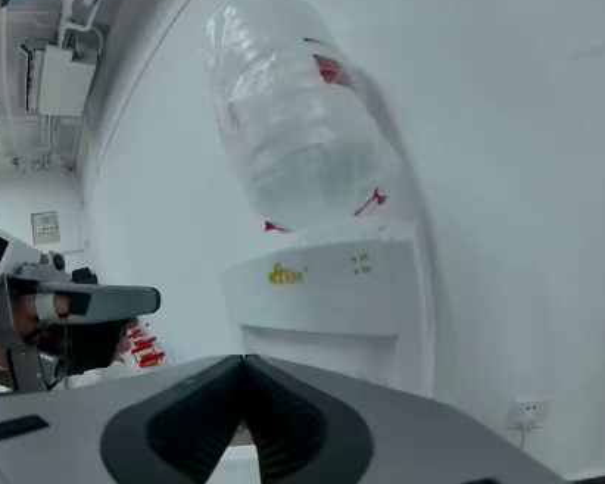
Q: Between the dispenser at 330,292 and point 153,219, how far is it? (Unit: cm)
A: Roughly 121.1cm in a straight line.
Q: Which object, point 415,289 or the dispenser at 330,292, has more distance to the camera?
A: The dispenser at 330,292 is further.
Q: Check whether the distance from the camera to point 374,96 is below 19cm.
A: no
